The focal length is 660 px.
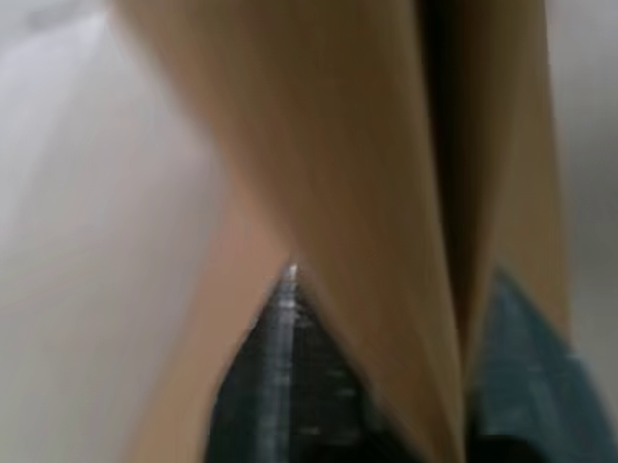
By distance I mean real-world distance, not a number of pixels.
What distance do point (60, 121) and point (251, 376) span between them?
0.886ft

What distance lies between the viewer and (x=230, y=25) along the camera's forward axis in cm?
7.0

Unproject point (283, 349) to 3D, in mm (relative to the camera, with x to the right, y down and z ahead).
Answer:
(-3, 12, 68)

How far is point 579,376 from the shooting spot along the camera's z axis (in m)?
0.07

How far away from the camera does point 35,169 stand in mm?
273

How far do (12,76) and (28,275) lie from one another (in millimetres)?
178

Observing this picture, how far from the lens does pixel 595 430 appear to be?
6.1 centimetres

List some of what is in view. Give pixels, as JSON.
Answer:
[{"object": "paper bag", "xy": [334, 129]}]

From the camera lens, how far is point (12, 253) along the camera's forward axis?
0.757ft

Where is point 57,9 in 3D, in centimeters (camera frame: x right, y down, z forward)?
(-16.7, -14.8, 42.5)

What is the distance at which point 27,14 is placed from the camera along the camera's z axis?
424 millimetres

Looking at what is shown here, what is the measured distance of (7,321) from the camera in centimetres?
20.4

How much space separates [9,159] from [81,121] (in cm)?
3.7

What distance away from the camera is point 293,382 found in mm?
64
